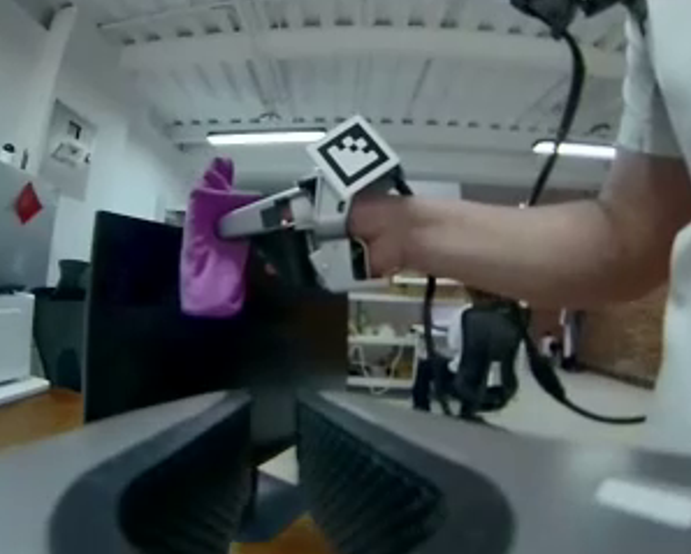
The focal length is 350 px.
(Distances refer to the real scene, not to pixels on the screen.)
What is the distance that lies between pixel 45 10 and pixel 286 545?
9.400ft

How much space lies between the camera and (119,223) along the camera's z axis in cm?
29.1

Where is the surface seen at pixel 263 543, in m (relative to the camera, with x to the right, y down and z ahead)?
(-0.096, 0.387, 0.444)

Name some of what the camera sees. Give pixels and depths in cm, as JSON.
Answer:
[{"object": "monitor", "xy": [149, 327], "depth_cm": 32.7}, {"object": "cloth", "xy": [209, 244], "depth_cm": 33.3}]

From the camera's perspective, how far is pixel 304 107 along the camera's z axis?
3.157 meters

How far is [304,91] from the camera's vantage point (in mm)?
2853

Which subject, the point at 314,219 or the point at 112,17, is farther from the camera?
the point at 112,17

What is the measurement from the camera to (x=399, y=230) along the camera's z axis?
34.0cm

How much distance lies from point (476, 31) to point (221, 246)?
2.501 metres

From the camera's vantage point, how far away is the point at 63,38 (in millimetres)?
1384

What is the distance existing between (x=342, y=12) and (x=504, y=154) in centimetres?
262.9

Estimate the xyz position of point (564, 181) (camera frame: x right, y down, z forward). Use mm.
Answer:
(2605, -1021, 3910)

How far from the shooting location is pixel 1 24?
1.014m

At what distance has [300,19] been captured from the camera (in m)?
1.904

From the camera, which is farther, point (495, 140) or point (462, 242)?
point (495, 140)

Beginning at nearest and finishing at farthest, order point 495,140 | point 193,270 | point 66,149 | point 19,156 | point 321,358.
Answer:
1. point 193,270
2. point 321,358
3. point 19,156
4. point 66,149
5. point 495,140

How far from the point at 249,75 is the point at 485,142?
2487 millimetres

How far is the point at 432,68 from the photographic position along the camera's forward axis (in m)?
2.516
